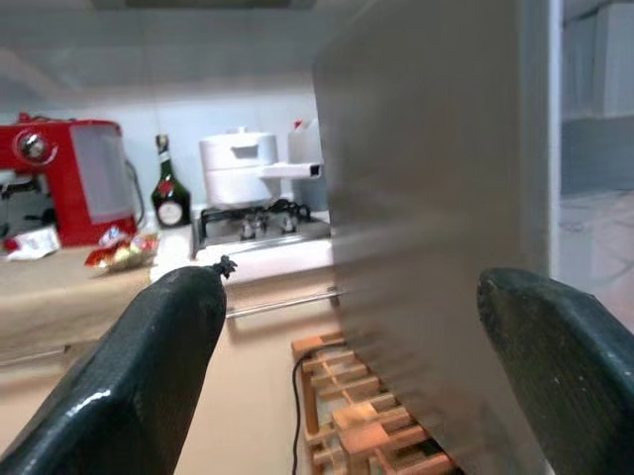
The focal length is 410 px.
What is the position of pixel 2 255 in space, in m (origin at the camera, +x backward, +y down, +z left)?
(-0.851, 0.039, 0.678)

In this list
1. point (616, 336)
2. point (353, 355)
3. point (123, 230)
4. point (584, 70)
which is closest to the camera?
point (616, 336)

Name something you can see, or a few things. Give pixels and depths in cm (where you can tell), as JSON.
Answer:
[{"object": "counter", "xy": [69, 287], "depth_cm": 58.6}, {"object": "gas hob", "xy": [260, 221]}, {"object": "red appliance", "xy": [69, 178], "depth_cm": 85.9}, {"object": "dark bottle", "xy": [170, 193], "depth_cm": 101.7}]

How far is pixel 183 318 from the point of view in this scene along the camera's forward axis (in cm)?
7.6

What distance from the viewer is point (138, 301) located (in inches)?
2.96

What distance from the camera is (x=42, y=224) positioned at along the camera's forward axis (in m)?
0.97

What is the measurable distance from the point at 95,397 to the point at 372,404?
52.2cm

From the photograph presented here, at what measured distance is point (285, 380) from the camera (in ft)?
2.40

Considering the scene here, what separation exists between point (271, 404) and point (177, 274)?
71.6cm

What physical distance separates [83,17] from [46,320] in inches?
31.81

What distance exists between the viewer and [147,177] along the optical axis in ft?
3.62

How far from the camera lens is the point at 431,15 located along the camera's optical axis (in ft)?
1.05

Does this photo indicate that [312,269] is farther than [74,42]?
No

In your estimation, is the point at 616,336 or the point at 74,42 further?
the point at 74,42

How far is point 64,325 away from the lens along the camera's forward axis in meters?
0.58

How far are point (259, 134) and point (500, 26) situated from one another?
72.3 centimetres

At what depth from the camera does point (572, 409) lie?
0.07 meters

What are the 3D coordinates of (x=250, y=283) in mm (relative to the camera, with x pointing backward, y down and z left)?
(-671, 77, 117)
